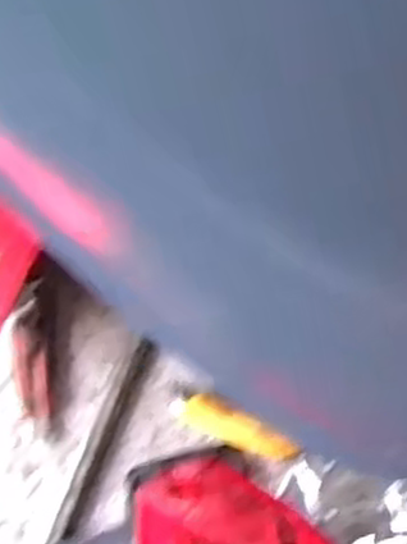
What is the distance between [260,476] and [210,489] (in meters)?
0.095

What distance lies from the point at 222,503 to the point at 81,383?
23.7 cm

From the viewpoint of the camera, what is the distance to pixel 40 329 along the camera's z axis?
101.6 cm

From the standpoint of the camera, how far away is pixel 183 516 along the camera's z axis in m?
0.854

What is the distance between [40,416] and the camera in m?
1.009

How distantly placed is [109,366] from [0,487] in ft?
0.535

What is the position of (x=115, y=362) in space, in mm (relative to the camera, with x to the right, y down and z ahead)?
(-90, 95, 1023)

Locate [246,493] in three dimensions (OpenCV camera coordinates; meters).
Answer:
(0.037, 0.193, 0.848)

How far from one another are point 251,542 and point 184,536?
0.224 feet

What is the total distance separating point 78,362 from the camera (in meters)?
1.016

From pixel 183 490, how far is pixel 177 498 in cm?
1.4

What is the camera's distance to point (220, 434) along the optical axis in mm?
988

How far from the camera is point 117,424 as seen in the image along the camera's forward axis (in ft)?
3.329

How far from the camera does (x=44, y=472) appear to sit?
3.233 ft

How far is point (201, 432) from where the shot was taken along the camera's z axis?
38.75 inches

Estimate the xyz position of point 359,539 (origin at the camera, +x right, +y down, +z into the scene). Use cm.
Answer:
(14.3, 24.7, 88.8)

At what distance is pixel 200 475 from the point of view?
2.934 feet
